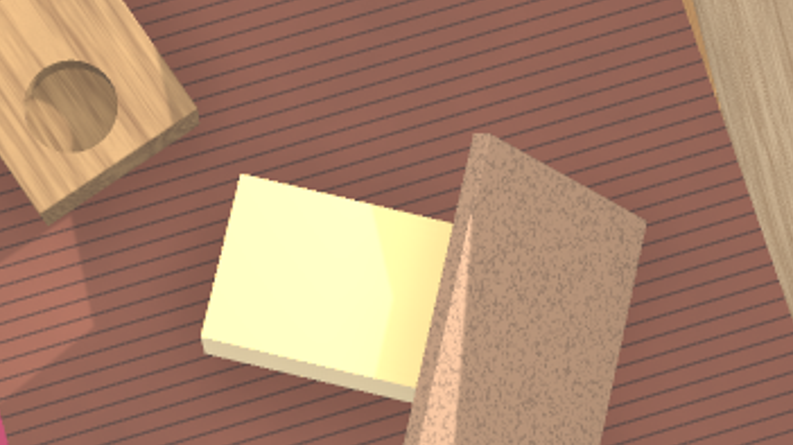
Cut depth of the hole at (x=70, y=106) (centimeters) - 1.3cm
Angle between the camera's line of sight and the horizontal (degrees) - 79°
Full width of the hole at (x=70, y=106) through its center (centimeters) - 4.2cm
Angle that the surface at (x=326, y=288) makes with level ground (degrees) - 0°
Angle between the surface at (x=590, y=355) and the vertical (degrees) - 45°
